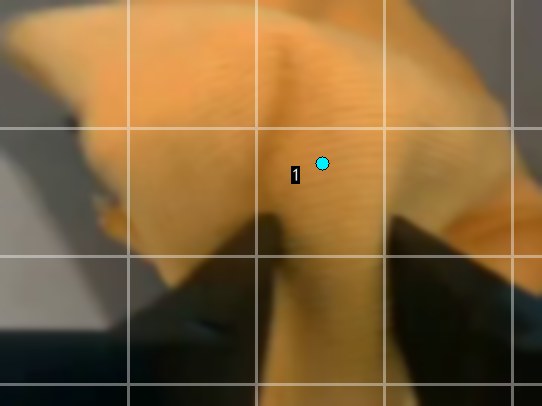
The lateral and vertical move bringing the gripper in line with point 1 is 0.4 cm to the left and 2.0 cm up.
